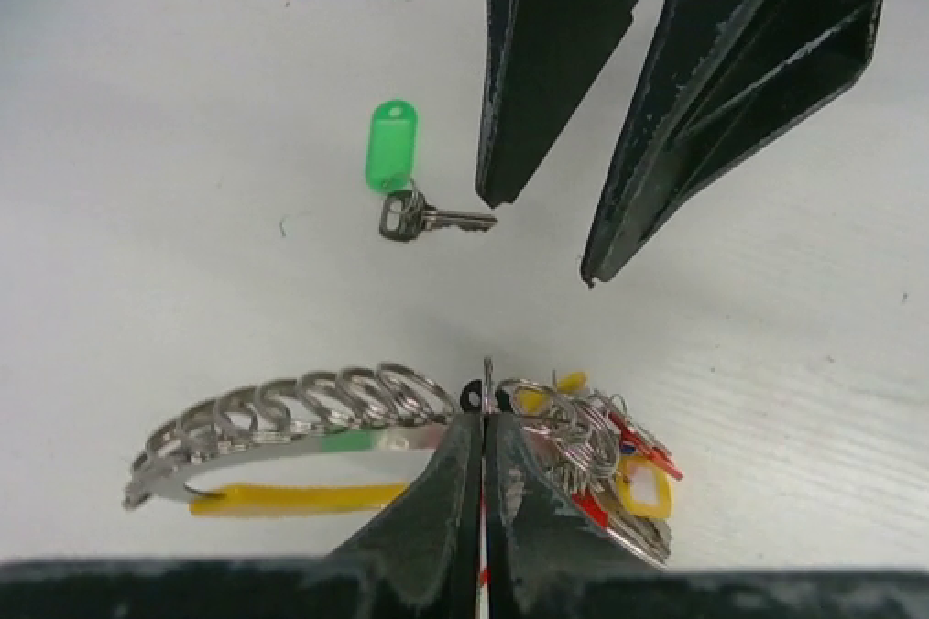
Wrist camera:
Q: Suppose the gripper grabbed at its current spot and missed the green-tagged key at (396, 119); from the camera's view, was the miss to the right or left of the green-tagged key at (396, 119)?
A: right
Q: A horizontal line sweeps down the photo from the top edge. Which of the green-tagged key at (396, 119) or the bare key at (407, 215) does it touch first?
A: the green-tagged key
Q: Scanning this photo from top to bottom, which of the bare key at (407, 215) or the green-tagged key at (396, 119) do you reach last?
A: the bare key
